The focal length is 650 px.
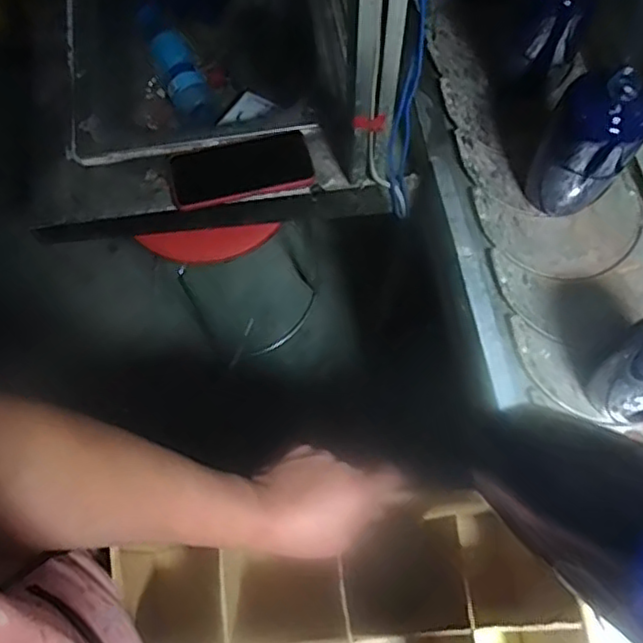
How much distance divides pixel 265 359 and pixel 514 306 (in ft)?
2.561

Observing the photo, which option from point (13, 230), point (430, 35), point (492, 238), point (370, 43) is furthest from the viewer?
point (13, 230)

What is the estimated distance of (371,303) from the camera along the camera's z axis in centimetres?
135.2

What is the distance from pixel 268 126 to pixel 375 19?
0.300m

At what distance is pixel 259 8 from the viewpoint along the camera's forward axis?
3.320 feet

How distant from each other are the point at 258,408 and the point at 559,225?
82.6 cm

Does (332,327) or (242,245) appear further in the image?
(332,327)

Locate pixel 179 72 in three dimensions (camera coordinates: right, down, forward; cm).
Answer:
(-20.7, -36.2, 91.3)

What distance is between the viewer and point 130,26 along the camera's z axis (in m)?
0.994

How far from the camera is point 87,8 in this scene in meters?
0.831

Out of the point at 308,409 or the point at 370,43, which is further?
the point at 308,409

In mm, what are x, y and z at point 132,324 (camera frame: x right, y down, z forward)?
(-420, 6, 1427)

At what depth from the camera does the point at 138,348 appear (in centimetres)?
142.1

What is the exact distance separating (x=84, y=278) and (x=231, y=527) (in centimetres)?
109.6

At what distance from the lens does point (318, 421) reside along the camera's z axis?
137.2cm

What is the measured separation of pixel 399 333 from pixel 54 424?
102.8 centimetres

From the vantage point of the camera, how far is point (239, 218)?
2.611 feet

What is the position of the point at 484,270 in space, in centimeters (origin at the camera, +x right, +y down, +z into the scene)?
(17.4, -5.6, 70.9)

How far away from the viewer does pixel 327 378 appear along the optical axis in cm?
138.2

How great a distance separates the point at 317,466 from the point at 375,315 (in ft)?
2.773

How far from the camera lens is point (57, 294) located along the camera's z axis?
1.417 meters

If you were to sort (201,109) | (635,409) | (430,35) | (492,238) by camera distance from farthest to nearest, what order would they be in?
1. (201,109)
2. (430,35)
3. (492,238)
4. (635,409)

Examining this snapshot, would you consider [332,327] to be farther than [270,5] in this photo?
Yes
